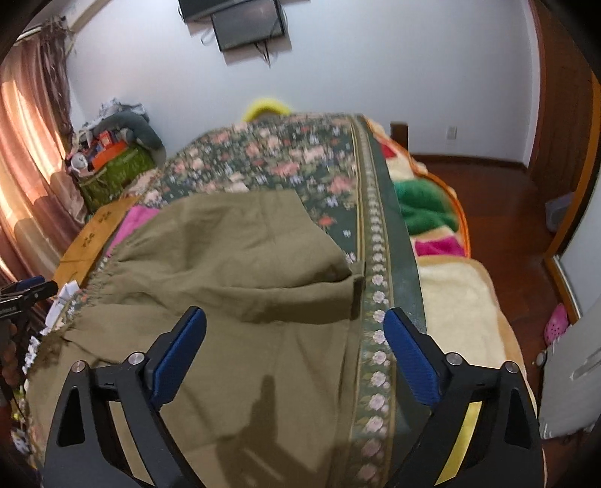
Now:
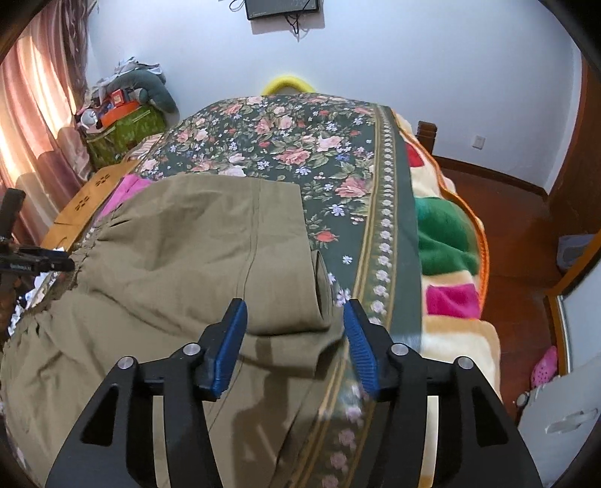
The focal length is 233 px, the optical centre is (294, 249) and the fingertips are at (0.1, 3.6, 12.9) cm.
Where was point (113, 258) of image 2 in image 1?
[142, 269]
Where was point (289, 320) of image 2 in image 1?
[317, 274]
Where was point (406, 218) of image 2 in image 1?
[388, 197]
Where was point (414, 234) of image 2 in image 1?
[396, 207]
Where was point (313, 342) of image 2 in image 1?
[343, 281]
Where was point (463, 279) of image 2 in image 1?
[444, 233]
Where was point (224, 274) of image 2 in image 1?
[256, 257]
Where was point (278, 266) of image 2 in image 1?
[297, 244]
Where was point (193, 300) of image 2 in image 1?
[235, 279]
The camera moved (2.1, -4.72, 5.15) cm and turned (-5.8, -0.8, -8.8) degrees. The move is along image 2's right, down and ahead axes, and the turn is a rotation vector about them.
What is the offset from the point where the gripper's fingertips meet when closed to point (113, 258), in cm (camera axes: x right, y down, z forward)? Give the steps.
Match in image 1: (142, 269)
Lens distortion: too large to triangulate
Depth ~ 22.4 cm
Right of the camera ~ -22.4 cm
Down from the camera ~ 1.1 cm
Offset = (right, down, depth) - fingertips = (-22.4, 1.1, 22.4) - (0.1, 3.6, 12.9) = (-22.5, -2.5, 9.5) cm
Would closing now pinch that exact spot? no
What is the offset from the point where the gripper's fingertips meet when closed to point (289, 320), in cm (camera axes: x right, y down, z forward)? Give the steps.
Match in image 1: (317, 274)
Lens distortion: small
Without the rotation = (317, 274) rotated by (5.8, 0.8, 8.8) degrees = (318, 254)
Disparity in y = 254 - 320 = -66 px
Pixels from centre = 254 - 249 = 5 px
Depth = (focal length * move down - pixels from centre * move ahead) / disparity = (233 * (-4.72) - 5 * 5.15) / (-66) = (-1099.76 - 25.75) / (-66) = -1125.51 / (-66) = 17.1 cm
Right of the camera ~ -0.3 cm
Down from the camera ~ 5.4 cm
Offset = (right, down, depth) - fingertips = (-0.3, 5.4, 17.1) - (0.1, 3.6, 12.9) = (-0.4, 1.8, 4.2) cm
Would closing now pinch that exact spot? no
